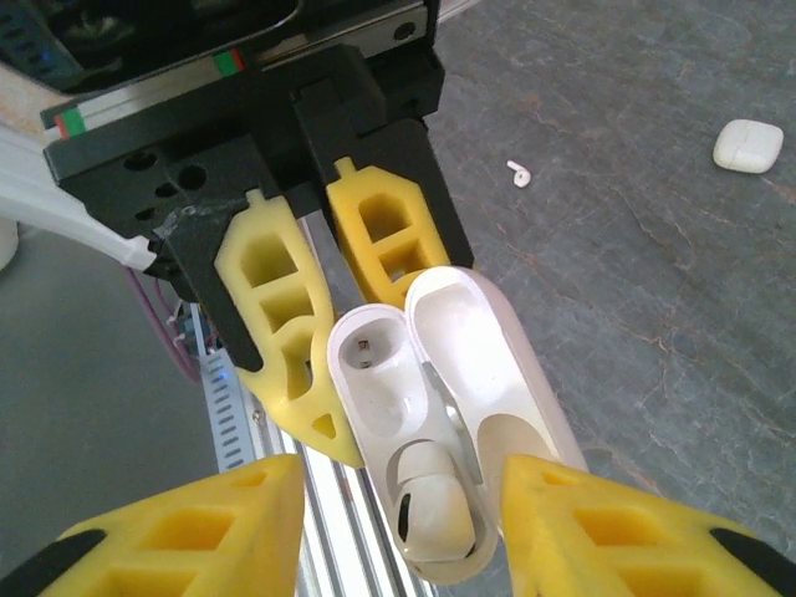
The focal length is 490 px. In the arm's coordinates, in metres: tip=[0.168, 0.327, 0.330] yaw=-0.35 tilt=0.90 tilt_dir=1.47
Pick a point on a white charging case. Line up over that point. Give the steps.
White charging case: at (445, 372)
Where the gripper would land: (409, 478)
Gap right in the picture ≈ 0.009 m
Gap up in the picture ≈ 0.020 m
Picture right, in the arm's axes = (cos(yaw), sin(yaw)) = (cos(-0.35), sin(-0.35)) = (0.939, -0.343)
Picture up, in the arm's axes = (-sin(yaw), cos(yaw)) = (0.343, 0.939)
Move = gap right · picture right + gap up · picture up = 0.009 · (0.939, -0.343) + 0.020 · (0.343, 0.939) = (0.015, 0.016) m
New position = tip + move = (0.168, 0.327) + (0.015, 0.016) = (0.183, 0.343) m
Distance to move = √(0.015² + 0.016²) = 0.022 m
Lined up before the move (within 0.02 m)? 0.022 ≥ 0.02, so no
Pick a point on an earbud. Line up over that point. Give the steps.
Earbud: at (432, 516)
Where the gripper would land: (409, 478)
Gap right in the picture ≈ 0.005 m
Gap up in the picture ≈ -0.007 m
Picture right, in the arm's axes = (cos(yaw), sin(yaw)) = (cos(-0.35), sin(-0.35)) = (0.939, -0.343)
Picture up, in the arm's axes = (-sin(yaw), cos(yaw)) = (0.343, 0.939)
Move = gap right · picture right + gap up · picture up = 0.005 · (0.939, -0.343) + (-0.007) · (0.343, 0.939) = (0.002, -0.008) m
New position = tip + move = (0.168, 0.327) + (0.002, -0.008) = (0.170, 0.319) m
Distance to move = √(0.002² + (-0.008)²) = 0.008 m
Lined up before the move (within 0.02 m)? 0.008 < 0.02, so yes
